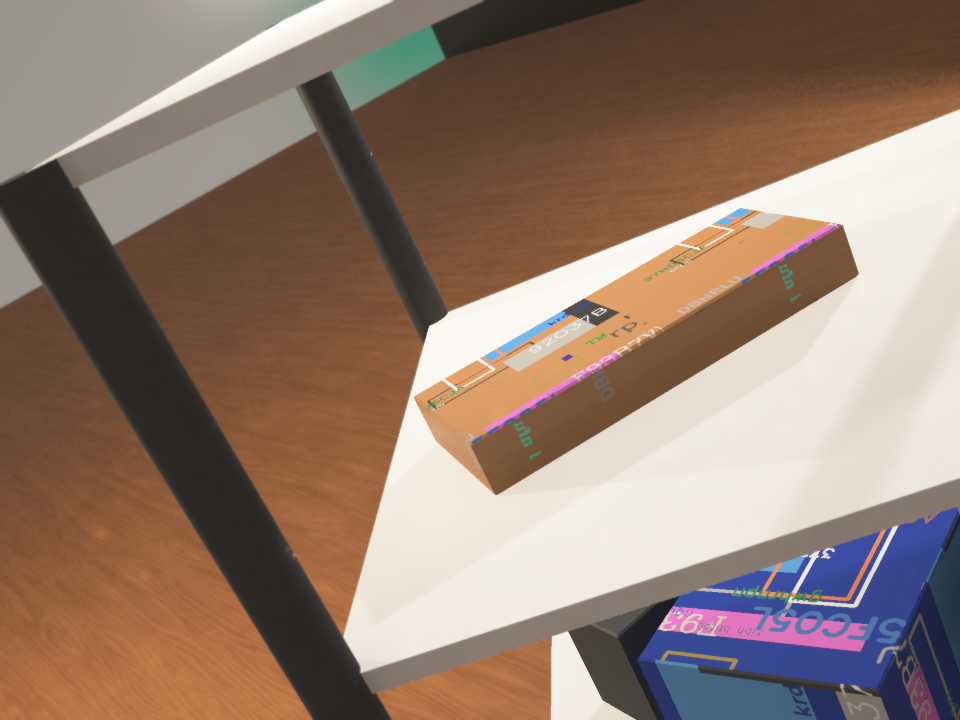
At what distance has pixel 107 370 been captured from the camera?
0.262m

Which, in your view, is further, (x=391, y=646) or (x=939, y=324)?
(x=939, y=324)

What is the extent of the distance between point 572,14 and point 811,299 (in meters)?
4.786

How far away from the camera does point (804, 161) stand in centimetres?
199.3

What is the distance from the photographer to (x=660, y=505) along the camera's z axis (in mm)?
313

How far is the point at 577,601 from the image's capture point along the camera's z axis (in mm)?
290

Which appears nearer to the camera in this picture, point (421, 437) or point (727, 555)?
point (727, 555)

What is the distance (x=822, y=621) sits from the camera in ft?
1.250

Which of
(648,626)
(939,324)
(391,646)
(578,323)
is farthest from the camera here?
(648,626)

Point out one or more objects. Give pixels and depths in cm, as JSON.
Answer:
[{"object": "box", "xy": [632, 342], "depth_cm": 36.7}]

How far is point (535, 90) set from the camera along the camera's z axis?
12.489ft

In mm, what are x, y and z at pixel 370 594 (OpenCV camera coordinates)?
(-33, 70, 338)

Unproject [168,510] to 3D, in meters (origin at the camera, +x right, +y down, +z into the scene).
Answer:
(-0.496, 0.240, 1.807)

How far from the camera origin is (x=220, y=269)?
3.383 m

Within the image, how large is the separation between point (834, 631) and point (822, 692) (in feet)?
0.078

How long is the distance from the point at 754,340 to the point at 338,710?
18.1 centimetres

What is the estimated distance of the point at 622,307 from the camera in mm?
397

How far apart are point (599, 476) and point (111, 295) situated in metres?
0.155
